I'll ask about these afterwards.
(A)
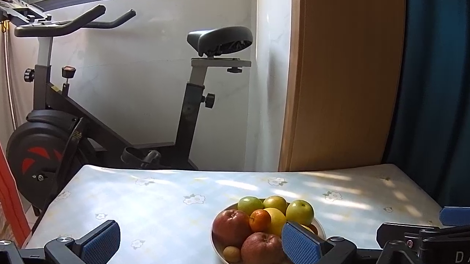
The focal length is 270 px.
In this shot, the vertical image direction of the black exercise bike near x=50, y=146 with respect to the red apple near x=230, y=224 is up.
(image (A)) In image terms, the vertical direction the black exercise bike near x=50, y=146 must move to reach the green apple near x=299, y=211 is down.
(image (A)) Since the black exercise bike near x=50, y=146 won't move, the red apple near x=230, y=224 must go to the left in the image to meet it.
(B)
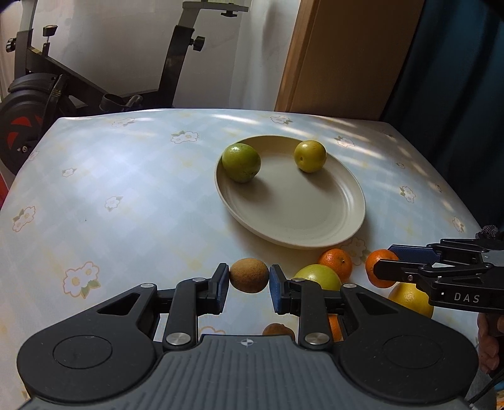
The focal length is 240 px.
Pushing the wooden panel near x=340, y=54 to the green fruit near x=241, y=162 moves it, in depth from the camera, closer
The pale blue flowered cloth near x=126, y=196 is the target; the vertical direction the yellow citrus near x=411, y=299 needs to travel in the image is up.
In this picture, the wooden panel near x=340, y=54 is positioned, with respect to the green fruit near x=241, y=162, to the right.
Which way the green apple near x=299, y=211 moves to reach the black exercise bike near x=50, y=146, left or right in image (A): left.
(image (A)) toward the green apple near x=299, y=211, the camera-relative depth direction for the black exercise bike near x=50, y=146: closer
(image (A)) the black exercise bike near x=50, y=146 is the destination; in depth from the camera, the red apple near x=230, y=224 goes farther
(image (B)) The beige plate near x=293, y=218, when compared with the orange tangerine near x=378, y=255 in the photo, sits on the left.
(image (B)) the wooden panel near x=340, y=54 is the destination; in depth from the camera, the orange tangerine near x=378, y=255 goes farther
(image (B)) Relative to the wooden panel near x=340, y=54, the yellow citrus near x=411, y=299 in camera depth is closer.
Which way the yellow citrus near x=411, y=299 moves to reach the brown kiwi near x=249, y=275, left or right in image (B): left.
